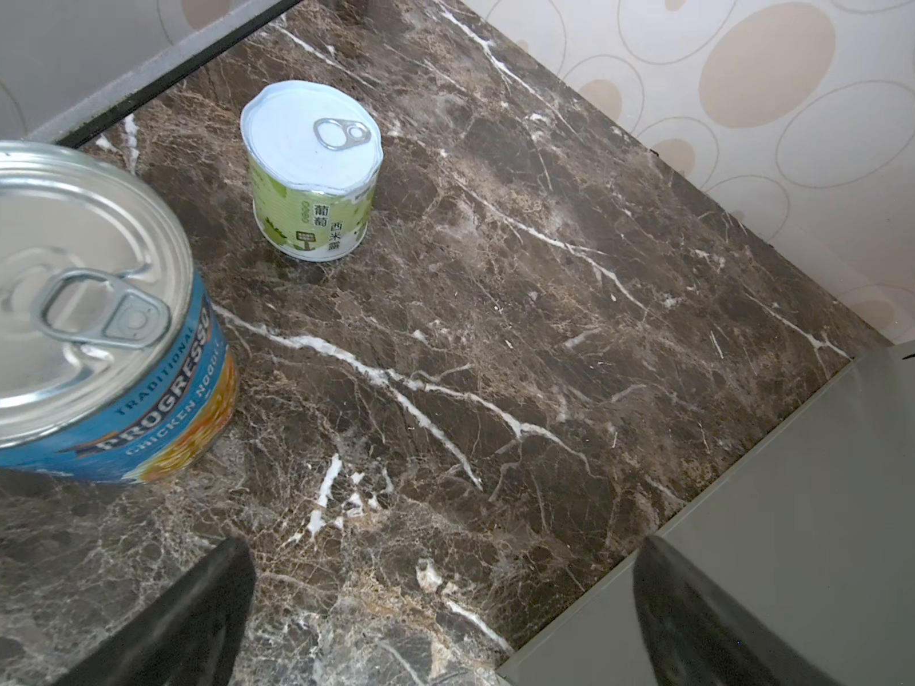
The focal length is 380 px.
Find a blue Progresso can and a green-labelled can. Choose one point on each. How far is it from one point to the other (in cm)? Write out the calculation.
Blue Progresso can: pixel (38, 298), depth ≈ 10.5 cm
Green-labelled can: pixel (313, 172), depth ≈ 20.7 cm
Difference in the image plane ≈ 8.5 cm
Depth difference = 20.7 − 10.5 = 10.2 cm
Straight-line distance = √(difference in the image plane² + depth difference²) = √(8.5² + 10.2²) = 13.3 cm
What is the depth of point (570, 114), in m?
0.413
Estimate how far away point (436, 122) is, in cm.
33.9
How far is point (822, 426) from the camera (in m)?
0.373
